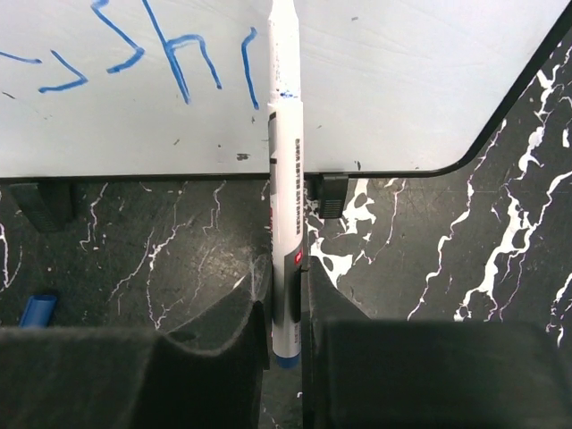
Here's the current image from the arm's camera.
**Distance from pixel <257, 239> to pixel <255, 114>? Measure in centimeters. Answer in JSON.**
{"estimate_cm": 9.0}

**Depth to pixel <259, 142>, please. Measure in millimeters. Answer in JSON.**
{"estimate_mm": 178}

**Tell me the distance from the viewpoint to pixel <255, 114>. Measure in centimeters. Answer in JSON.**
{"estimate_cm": 16.1}

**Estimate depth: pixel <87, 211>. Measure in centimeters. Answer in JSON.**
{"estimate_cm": 22.8}

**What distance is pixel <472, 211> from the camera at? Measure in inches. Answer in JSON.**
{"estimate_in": 9.2}

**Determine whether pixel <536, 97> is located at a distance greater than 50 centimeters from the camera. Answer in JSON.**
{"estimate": false}

